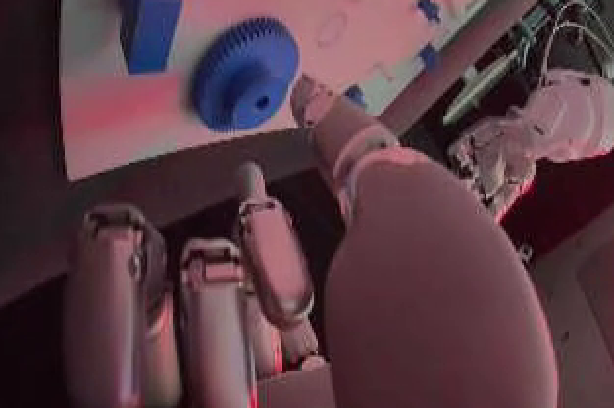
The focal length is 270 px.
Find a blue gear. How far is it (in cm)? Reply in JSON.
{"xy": [244, 77], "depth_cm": 11.7}
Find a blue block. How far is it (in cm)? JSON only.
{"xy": [152, 2], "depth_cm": 5.3}
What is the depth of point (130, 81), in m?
0.090
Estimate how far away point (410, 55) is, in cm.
28.0
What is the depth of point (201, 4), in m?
0.088
